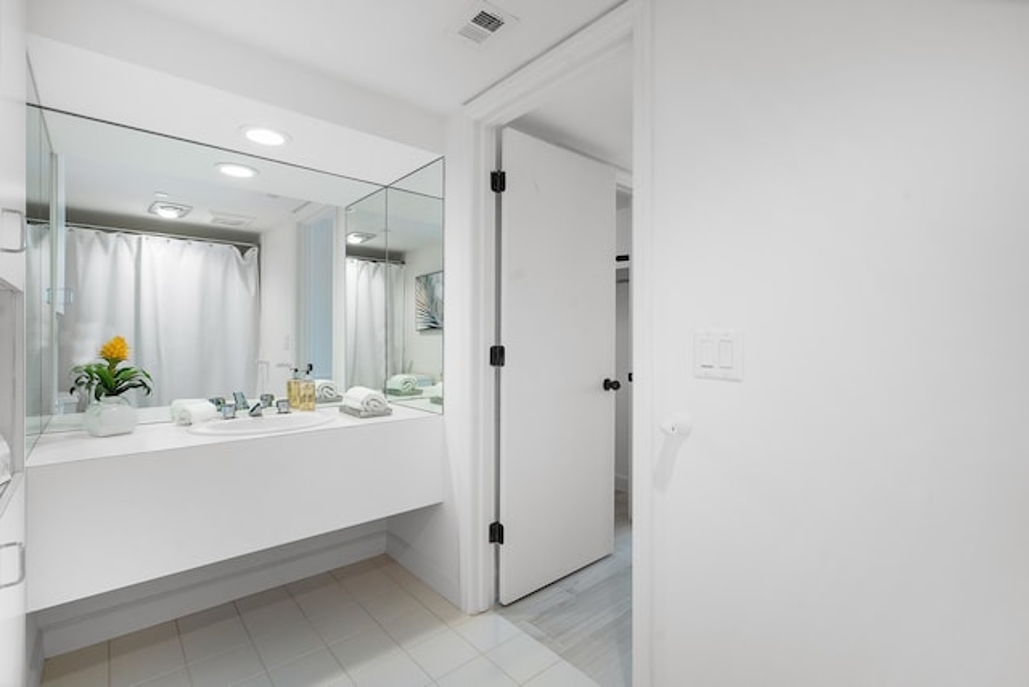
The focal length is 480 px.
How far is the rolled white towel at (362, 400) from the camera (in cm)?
226.4
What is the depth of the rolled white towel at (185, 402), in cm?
205.1
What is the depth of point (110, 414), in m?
1.745
